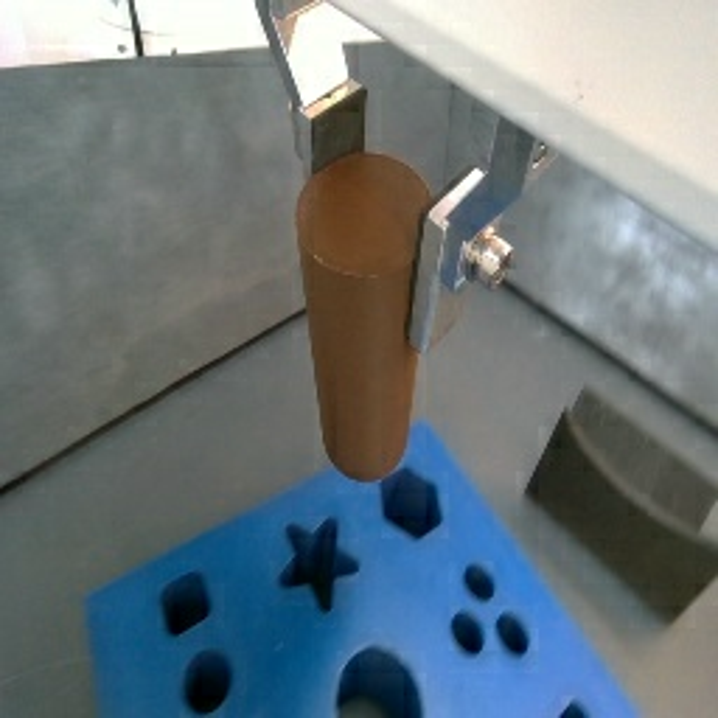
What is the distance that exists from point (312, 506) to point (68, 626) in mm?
151

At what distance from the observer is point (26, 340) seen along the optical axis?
307 millimetres

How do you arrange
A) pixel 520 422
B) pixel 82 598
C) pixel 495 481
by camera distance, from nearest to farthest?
pixel 82 598, pixel 495 481, pixel 520 422

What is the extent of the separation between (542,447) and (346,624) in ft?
0.849

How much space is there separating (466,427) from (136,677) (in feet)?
0.985

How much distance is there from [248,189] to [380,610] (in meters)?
0.320

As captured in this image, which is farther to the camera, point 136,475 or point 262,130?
point 262,130

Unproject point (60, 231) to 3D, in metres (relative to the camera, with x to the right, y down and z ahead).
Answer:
(-0.216, -0.073, 0.324)

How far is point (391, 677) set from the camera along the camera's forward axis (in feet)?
0.767

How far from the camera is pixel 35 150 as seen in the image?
0.317 metres

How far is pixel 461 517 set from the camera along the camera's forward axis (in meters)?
0.283

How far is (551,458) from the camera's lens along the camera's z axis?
346mm

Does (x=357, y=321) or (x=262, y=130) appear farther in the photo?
(x=262, y=130)

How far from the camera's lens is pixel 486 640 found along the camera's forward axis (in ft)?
0.777

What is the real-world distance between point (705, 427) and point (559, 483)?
0.804 ft

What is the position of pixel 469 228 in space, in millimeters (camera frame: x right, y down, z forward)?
(30, -25, 110)

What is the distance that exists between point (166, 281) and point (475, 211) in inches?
12.80

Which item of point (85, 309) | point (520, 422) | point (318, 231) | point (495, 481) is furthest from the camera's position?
point (520, 422)

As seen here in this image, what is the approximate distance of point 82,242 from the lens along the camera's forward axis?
1.094 ft

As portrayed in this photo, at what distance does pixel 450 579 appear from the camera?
0.256 m

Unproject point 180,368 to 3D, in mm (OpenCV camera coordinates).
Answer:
(-146, 4, 378)

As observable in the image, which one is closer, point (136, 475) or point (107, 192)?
point (136, 475)

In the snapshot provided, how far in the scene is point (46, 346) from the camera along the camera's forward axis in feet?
1.031
